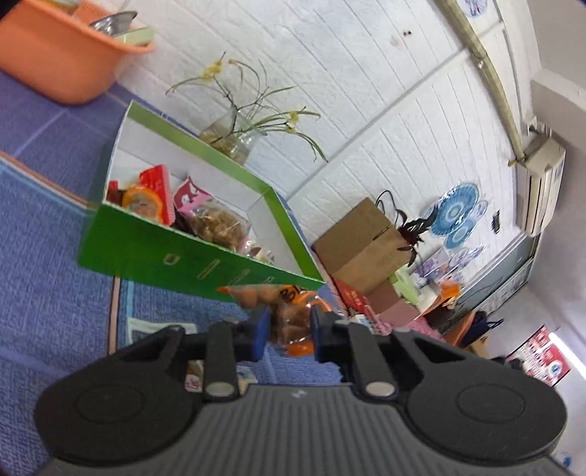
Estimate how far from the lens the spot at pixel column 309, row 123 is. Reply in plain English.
The image puts the spot at pixel column 309, row 123 at a depth of 63.9 cm.

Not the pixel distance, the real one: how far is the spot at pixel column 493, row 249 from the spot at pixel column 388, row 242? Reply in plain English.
The vector from the spot at pixel column 493, row 249 to the spot at pixel column 388, row 242 has a length of 138.3 cm.

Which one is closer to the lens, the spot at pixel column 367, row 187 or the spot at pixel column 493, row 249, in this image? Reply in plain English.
In the comparison between the spot at pixel column 367, row 187 and the spot at pixel column 493, row 249, the closer to the camera is the spot at pixel column 367, row 187.

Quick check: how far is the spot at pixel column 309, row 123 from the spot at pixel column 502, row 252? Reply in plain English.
The straight-line distance between the spot at pixel column 309, row 123 and the spot at pixel column 502, row 252 is 197.0 cm.

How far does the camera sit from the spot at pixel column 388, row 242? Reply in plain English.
The depth at the spot at pixel column 388, row 242 is 82.5 cm.

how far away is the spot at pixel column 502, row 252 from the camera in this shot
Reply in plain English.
The spot at pixel column 502, row 252 lies at roughly 175.5 cm from the camera.

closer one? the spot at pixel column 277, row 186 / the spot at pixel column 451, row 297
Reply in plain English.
In the depth comparison of the spot at pixel column 277, row 186 and the spot at pixel column 451, row 297, the closer one is the spot at pixel column 277, row 186.

